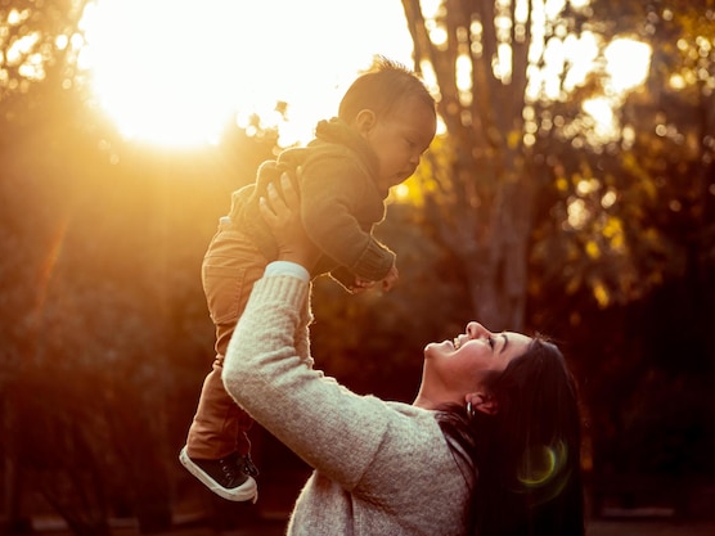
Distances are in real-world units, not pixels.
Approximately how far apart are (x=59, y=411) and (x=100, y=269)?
2.46m

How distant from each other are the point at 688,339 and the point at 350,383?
6.89 m

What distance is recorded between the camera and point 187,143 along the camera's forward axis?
15.5 m

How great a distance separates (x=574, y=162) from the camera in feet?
68.6

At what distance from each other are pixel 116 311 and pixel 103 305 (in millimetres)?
360

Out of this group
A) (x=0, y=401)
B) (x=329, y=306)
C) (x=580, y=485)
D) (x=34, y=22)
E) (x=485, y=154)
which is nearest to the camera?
(x=580, y=485)

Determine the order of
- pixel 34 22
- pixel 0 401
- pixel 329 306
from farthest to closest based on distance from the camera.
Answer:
1. pixel 329 306
2. pixel 0 401
3. pixel 34 22

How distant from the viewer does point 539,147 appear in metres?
19.6

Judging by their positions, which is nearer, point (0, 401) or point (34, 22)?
point (34, 22)

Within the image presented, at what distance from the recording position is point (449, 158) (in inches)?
770

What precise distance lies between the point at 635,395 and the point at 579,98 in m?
5.85

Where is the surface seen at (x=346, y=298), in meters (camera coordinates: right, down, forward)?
(-0.21, 0.60, 23.30)

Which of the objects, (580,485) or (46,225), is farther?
(46,225)

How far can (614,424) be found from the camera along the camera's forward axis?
23.1 m

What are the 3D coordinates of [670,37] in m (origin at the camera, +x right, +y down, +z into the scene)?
(5.43, -3.99, 20.88)

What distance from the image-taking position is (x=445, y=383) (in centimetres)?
312

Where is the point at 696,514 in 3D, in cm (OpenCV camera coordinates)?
(514, 374, 1827)

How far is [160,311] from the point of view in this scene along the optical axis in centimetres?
1773

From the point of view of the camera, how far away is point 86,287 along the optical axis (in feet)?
53.3

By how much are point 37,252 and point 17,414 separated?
2082 millimetres

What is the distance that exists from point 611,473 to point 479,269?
13.6 ft

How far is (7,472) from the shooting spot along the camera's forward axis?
779 inches
